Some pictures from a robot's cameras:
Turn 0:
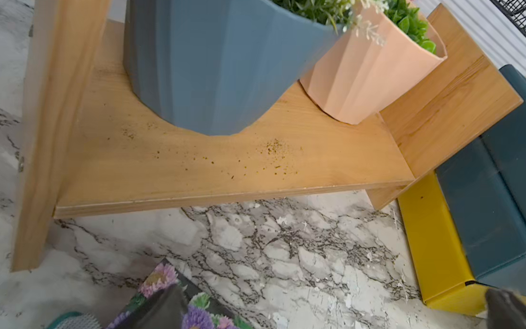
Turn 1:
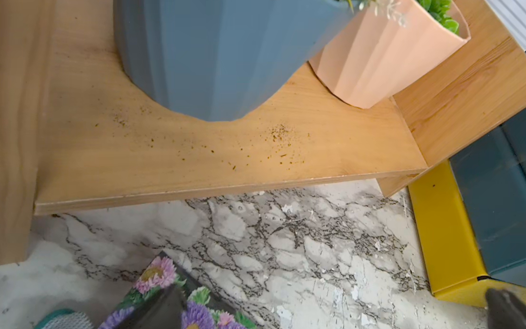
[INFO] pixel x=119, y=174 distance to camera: 191 millimeters
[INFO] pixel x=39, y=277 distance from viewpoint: 224 millimeters
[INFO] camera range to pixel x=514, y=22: 423 millimeters
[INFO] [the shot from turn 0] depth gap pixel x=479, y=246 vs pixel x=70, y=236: 61 millimeters
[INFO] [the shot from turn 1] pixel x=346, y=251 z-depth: 333 millimeters
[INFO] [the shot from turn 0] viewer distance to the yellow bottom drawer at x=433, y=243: 371 millimeters
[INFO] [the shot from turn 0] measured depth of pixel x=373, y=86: 295 millimeters
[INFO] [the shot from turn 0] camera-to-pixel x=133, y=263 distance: 264 millimeters
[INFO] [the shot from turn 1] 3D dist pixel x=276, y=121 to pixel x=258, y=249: 105 millimeters
